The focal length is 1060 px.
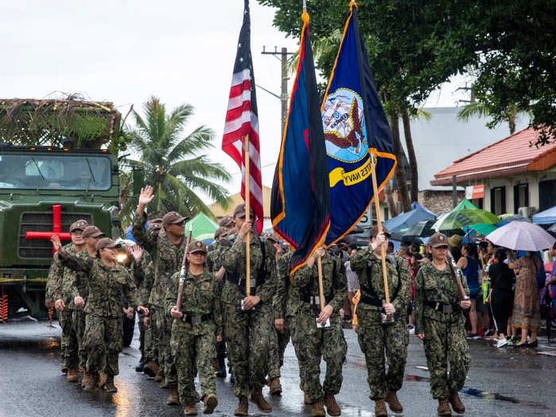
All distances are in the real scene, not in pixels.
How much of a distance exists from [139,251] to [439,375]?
4580 mm

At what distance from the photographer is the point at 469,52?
17.3 metres

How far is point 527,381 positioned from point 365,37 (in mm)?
6967

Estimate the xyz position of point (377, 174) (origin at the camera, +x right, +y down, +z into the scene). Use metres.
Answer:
(1.06, -0.36, 11.34)

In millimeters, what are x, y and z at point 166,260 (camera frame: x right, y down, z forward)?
(-1265, 588, 12011)

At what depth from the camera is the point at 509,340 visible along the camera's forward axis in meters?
18.5

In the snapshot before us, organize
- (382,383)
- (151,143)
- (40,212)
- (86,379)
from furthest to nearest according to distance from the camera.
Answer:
(151,143)
(40,212)
(86,379)
(382,383)

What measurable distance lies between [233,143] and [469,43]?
24.0 feet

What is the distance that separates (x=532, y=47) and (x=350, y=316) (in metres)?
10.2

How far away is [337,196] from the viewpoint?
36.2 feet

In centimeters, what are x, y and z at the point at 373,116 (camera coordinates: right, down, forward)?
(100, -97, 1118)

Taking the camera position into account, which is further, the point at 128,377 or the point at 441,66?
the point at 441,66

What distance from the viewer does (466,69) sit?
18056mm

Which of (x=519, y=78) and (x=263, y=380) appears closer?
(x=263, y=380)

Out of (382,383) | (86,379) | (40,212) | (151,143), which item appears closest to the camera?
(382,383)

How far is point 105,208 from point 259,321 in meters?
7.60

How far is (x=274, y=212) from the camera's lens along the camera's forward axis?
1066 centimetres

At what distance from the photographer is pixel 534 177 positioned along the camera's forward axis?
3224cm

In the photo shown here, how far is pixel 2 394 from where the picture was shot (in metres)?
11.4

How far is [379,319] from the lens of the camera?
996 cm

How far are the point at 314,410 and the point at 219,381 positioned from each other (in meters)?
3.29

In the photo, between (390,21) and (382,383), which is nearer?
(382,383)

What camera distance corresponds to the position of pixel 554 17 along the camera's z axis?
17.0 m
